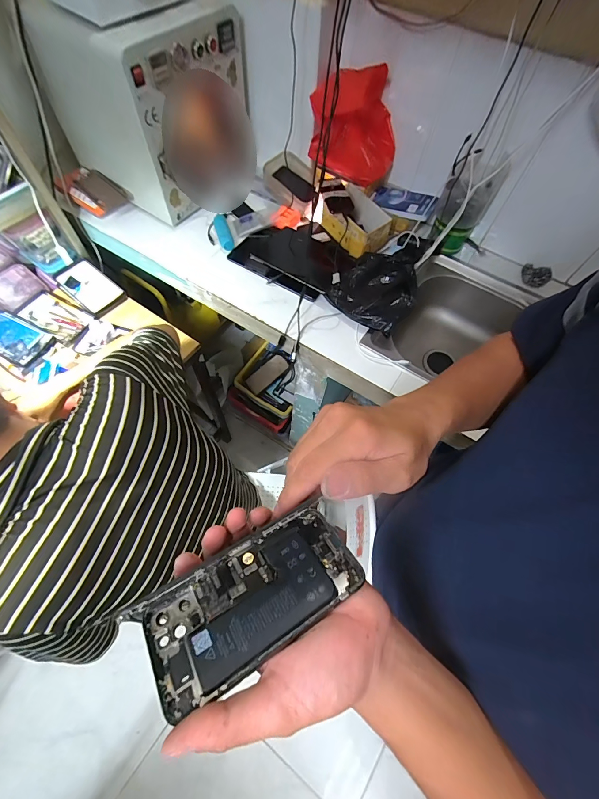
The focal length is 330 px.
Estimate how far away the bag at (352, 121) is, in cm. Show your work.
Edges: (365, 66), (365, 189)
Actual size ≈ 29.6 cm
Apparent size = 189 − 66 = 123 px
Distance from the camera = focal length × actual size ÷ apparent size = 330 × 29.6 ÷ 123 = 79.4 cm
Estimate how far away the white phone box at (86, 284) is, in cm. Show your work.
Edges: (67, 267), (112, 307)
Actual size ≈ 16.2 cm
Apparent size = √((112 − 67)² + (307 − 267)²) = 60 px
Distance from the camera = focal length × actual size ÷ apparent size = 330 × 16.2 ÷ 60 = 89.1 cm
